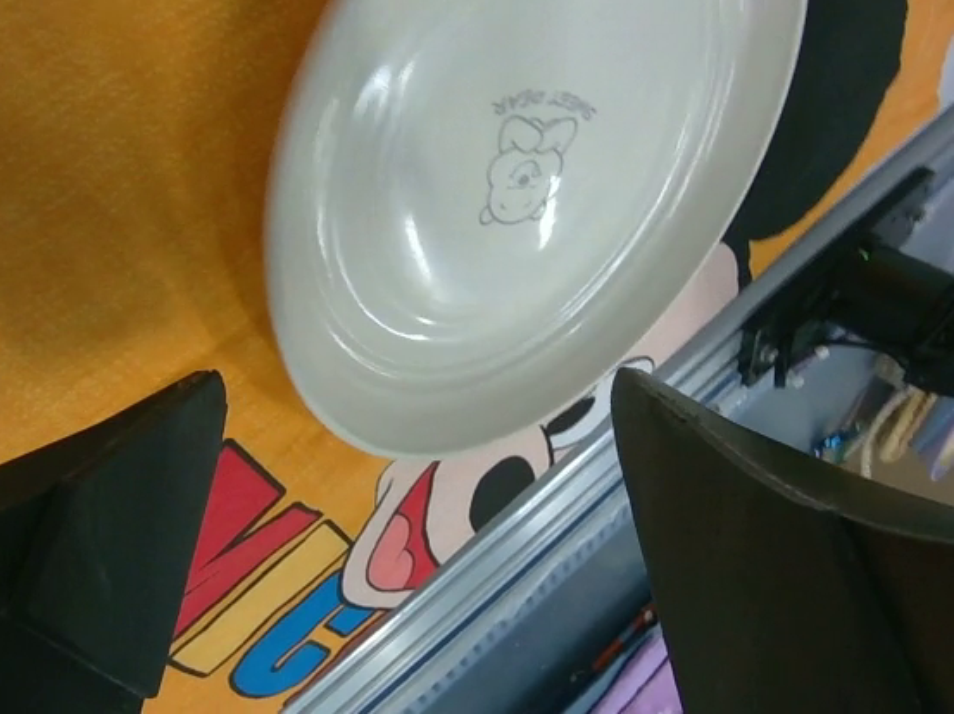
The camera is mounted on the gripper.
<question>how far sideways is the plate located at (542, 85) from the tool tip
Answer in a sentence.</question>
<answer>That's 3.6 cm right.</answer>
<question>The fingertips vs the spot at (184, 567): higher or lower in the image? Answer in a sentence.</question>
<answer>In the image, the fingertips appear higher than the spot at (184, 567).</answer>
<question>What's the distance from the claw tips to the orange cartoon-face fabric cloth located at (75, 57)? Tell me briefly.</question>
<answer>My estimate: 9.3 cm.</answer>
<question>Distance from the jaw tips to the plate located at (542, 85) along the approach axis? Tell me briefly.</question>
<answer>About 9.2 cm along the axis.</answer>
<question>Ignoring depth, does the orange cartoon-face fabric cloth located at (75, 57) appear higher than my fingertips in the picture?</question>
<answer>Yes.</answer>
